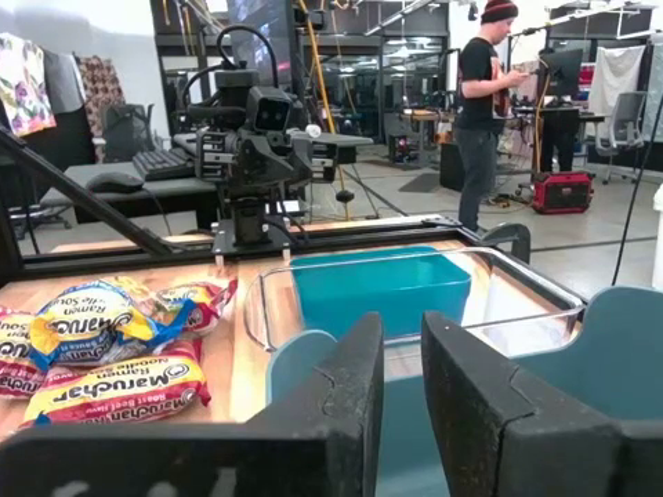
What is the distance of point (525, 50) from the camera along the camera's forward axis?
442.4 centimetres

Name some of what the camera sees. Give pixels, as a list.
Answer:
- person [485,97]

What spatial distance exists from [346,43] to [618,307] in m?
5.275

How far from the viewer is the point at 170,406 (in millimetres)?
361

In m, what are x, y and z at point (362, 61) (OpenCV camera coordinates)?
(0.362, -2.115, 5.044)

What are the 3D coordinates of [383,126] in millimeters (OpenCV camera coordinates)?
(617, -1430, 5213)

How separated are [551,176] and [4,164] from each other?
12.232 feet

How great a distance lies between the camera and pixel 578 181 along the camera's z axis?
3.566m

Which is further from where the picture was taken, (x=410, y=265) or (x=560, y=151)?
(x=560, y=151)

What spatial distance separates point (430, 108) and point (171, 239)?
4.752 meters

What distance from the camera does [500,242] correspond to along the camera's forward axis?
0.727m

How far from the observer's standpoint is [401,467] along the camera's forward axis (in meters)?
0.295

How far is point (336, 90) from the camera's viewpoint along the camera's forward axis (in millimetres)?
5106

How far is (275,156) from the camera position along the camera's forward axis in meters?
0.542

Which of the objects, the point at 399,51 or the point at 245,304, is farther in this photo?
the point at 399,51

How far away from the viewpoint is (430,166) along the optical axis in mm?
5190

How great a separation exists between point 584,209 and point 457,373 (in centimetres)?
419.6

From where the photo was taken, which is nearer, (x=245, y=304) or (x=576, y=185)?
(x=245, y=304)
